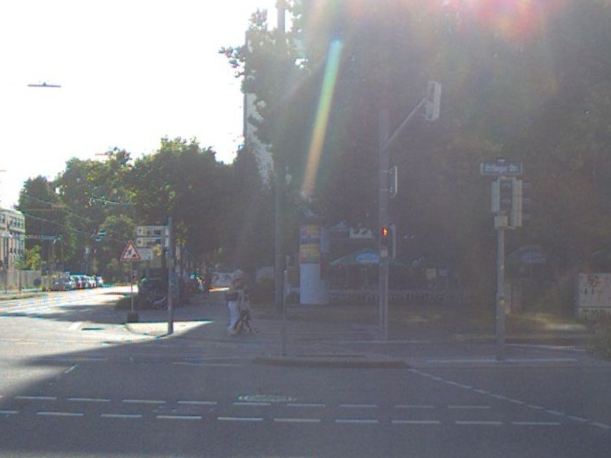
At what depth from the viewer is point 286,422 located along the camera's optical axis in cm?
1582

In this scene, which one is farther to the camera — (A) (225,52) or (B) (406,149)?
(A) (225,52)

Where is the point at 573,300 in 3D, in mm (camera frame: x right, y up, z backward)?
(9305, -2364, -49111)

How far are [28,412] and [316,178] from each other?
34223mm

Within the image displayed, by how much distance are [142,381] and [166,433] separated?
21.6 feet

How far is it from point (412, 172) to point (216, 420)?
29288 mm

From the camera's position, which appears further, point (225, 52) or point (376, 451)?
point (225, 52)

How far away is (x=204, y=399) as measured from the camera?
18.4 meters

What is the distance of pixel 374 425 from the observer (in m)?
15.8

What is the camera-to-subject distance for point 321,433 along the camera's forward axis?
49.1ft

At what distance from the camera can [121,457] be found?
12479 millimetres

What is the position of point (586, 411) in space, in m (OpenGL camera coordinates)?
(3.48, -2.15, -17.50)

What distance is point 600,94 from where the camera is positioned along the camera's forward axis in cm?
4189

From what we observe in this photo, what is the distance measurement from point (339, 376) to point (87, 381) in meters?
4.06

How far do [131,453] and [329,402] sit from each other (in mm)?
5765

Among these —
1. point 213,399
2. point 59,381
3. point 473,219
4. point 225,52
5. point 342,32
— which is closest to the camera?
point 213,399

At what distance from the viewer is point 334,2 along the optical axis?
49.0m

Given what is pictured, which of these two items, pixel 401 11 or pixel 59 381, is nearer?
pixel 59 381

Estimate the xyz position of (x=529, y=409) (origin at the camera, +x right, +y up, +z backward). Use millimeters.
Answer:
(2799, -2158, -17676)

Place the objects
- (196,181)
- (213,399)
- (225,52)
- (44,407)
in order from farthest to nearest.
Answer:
1. (196,181)
2. (225,52)
3. (213,399)
4. (44,407)

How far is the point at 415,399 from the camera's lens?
19.0 meters

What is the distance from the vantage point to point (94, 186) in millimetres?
78739

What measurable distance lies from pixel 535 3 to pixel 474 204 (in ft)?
20.2
